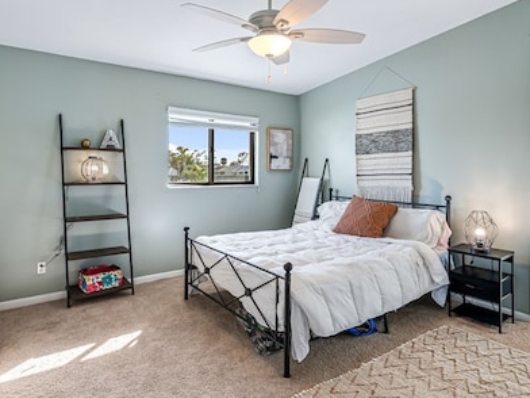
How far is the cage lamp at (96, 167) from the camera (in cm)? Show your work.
Opposite edges: (79, 169), (109, 169)
Real span ≈ 32.2 cm
Apparent span = 109 - 79 = 30 px
Focal length ≈ 350 px
Distance = focal length · real span / apparent span = 350 · 32.2 / 30 = 375.7 cm
